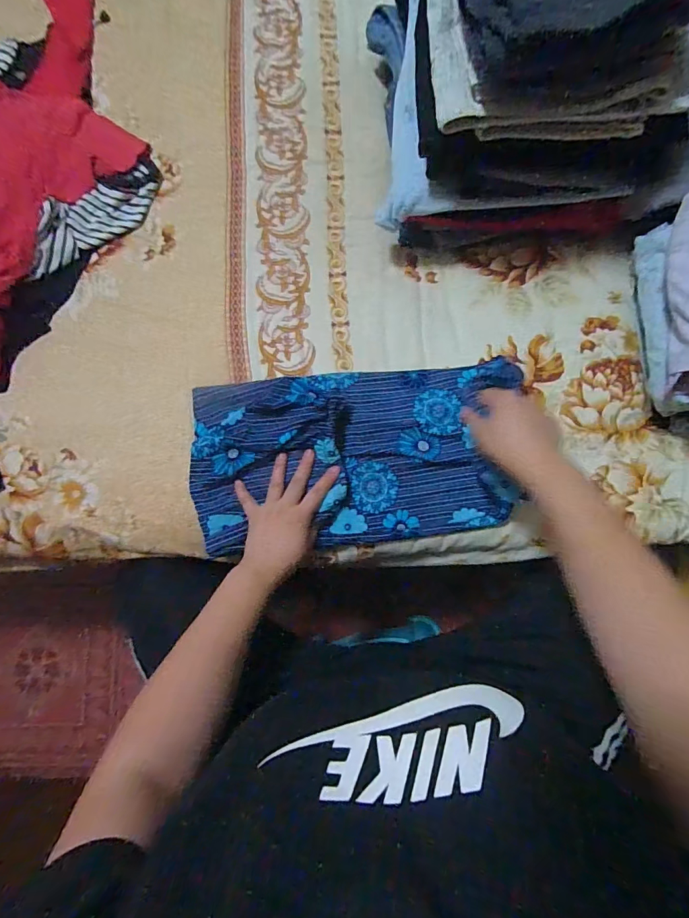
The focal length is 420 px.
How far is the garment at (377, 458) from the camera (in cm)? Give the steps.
Edge pixels: (193, 419), (522, 387)
Actual size ≈ 41.0 cm
Size in the image = √((522 − 193)² + (419 − 387)²) = 331 px
Distance from the camera = focal length × actual size ÷ size in the image = 420 × 41.0 ÷ 331 = 52.0 cm
